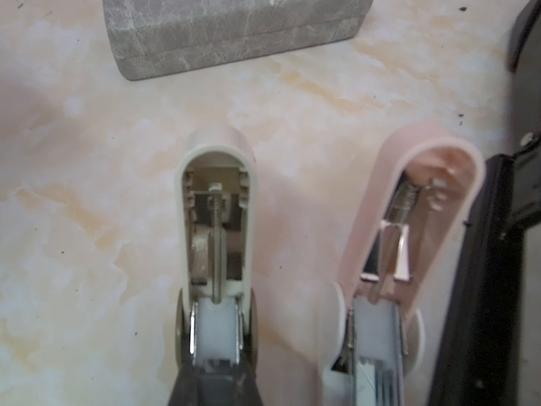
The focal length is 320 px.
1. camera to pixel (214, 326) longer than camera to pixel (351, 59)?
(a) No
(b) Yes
a
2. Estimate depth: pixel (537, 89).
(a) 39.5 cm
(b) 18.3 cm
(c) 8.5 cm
b
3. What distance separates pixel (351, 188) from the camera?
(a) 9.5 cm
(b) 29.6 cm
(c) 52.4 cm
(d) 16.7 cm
d
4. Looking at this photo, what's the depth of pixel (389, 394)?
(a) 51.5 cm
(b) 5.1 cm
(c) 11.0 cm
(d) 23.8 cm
c
